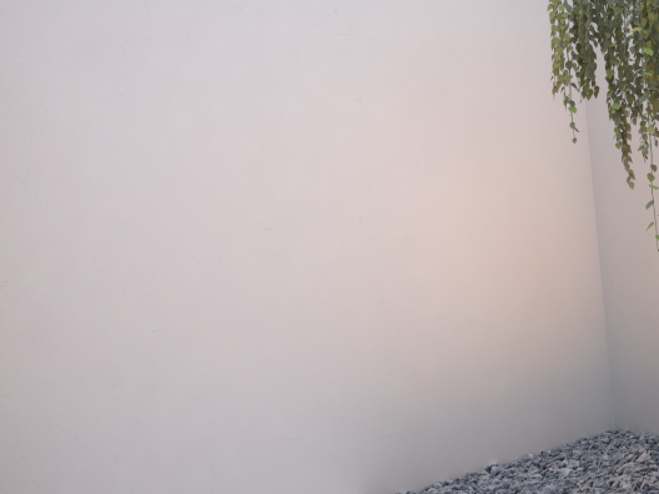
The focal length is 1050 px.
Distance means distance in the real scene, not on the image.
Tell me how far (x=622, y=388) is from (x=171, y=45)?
2651 mm

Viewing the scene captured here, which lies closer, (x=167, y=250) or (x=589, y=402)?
(x=167, y=250)

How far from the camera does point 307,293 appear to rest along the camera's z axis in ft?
15.4

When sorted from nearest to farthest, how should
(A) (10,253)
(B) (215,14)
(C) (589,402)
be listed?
(A) (10,253)
(B) (215,14)
(C) (589,402)

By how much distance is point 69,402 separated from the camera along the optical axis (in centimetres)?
429

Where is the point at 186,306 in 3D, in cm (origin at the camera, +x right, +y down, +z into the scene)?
(-52, 24, 448)

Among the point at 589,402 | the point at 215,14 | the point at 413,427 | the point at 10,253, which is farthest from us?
the point at 589,402

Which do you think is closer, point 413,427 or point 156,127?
point 156,127

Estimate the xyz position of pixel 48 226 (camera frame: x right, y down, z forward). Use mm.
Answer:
(-934, -58, 4290)

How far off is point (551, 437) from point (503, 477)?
0.47m

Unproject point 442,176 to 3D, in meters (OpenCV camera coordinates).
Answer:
(0.49, -0.33, 5.01)

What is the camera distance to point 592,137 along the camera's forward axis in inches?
212

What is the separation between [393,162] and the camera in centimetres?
490

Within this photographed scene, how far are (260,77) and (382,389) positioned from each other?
1.41m

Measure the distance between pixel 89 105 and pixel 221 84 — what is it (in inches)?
19.2

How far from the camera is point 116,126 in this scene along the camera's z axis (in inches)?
173

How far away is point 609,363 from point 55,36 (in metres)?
2.89

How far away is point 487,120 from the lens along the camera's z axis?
5.13 meters

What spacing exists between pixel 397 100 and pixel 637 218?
129cm

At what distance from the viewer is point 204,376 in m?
4.50

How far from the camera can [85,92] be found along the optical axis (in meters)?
4.37

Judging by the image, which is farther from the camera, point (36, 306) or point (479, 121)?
point (479, 121)

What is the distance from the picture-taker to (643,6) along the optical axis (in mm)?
2817
